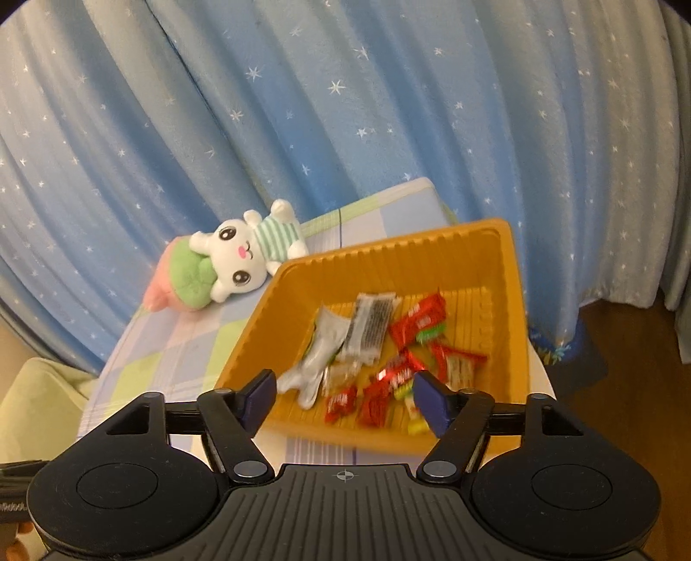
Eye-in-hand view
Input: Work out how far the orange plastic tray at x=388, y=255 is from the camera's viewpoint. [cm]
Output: 33.7 centimeters or so.
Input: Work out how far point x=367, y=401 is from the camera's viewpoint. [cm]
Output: 27.3 centimeters or so.
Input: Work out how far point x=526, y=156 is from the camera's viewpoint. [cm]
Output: 60.1 centimeters or so.
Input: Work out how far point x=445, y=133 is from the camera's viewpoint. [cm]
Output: 62.5 centimeters or so.
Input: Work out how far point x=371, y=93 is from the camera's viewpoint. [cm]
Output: 50.4 centimeters or so.
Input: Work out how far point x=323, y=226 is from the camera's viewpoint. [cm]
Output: 59.5 centimeters or so.
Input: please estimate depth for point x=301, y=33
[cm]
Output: Approximately 43.5 centimeters.
